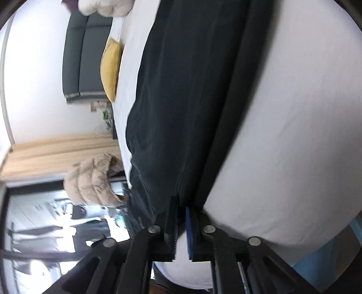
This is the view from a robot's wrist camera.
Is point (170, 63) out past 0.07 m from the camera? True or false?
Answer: True.
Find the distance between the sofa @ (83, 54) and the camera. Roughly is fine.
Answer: Around 1.44 m.
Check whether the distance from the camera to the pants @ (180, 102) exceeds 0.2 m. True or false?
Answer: False.
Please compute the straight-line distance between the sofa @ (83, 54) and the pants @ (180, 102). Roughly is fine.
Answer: Around 2.24 m.
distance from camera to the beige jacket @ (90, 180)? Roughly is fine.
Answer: Around 1.23 m.
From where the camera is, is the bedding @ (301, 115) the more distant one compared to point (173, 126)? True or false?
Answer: False.
